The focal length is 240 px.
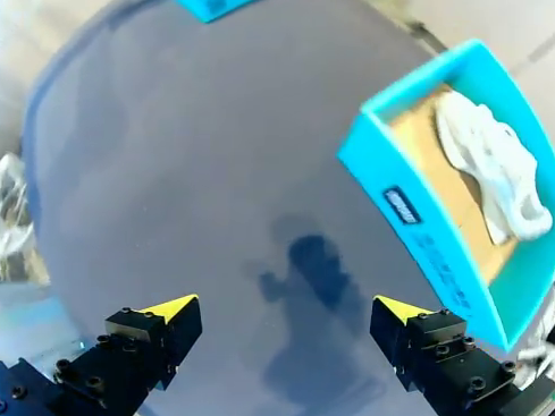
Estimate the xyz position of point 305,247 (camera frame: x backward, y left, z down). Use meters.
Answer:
(-0.327, -0.039, 0.055)

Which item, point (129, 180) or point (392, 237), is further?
point (129, 180)

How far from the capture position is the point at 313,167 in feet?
1.106

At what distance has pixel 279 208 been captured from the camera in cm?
33.4

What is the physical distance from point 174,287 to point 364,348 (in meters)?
0.310

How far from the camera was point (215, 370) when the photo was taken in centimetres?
31.5

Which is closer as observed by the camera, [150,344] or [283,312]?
[150,344]

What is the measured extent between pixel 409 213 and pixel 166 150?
1.201ft

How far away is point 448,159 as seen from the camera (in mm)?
320

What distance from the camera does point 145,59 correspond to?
384mm

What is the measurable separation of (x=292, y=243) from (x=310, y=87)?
0.248 m

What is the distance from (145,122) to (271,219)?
28.7cm

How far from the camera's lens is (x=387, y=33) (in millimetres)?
357

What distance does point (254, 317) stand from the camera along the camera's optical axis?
0.320 metres

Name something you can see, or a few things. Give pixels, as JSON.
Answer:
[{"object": "grey-and-white shoe", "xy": [493, 161]}]

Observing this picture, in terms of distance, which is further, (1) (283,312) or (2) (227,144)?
(2) (227,144)

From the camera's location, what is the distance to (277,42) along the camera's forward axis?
366mm

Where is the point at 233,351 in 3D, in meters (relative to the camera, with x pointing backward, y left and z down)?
(-0.316, 0.070, 0.222)
